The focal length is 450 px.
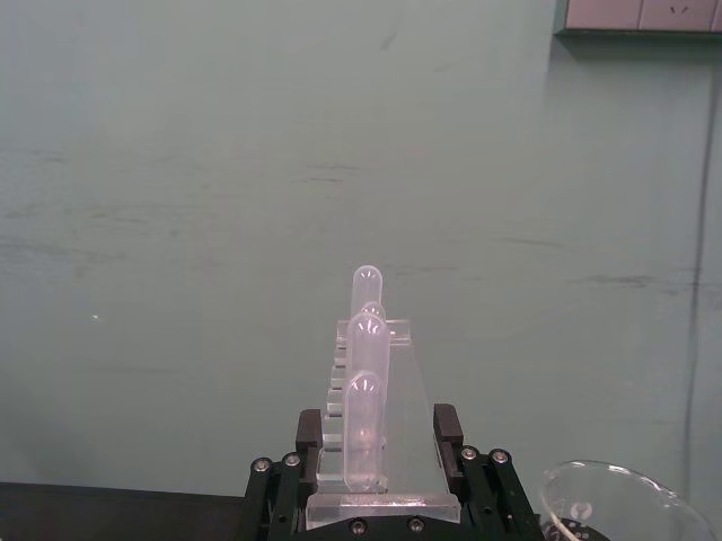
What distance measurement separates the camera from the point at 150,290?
2.106 ft

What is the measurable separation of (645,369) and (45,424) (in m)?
0.95

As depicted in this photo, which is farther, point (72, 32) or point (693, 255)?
point (693, 255)

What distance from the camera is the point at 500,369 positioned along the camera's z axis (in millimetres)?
661

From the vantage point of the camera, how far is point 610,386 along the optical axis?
2.219 ft

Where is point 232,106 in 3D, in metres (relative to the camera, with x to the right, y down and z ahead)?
(-0.162, -0.212, 0.568)

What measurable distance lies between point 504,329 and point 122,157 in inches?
22.87

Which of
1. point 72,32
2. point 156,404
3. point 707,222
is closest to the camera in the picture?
point 72,32

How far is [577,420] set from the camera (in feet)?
2.26

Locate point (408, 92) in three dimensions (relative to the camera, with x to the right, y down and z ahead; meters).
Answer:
(0.064, -0.228, 0.564)

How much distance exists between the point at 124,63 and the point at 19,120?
0.17 m

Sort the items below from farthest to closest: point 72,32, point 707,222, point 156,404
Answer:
point 156,404 > point 707,222 > point 72,32

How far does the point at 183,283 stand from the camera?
2.091 ft

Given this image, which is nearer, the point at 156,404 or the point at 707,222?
the point at 707,222

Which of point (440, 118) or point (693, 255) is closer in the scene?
point (440, 118)

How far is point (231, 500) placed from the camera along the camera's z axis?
0.41m

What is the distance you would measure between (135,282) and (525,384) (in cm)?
59.5

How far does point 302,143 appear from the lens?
1.899ft

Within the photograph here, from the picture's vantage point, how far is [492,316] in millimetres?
638

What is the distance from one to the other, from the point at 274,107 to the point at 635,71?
18.17 inches

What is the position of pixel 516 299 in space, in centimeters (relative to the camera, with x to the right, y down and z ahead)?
(22.4, 3.9, 63.2)

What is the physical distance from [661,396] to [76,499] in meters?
0.78

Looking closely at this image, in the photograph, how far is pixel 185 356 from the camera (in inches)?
26.41
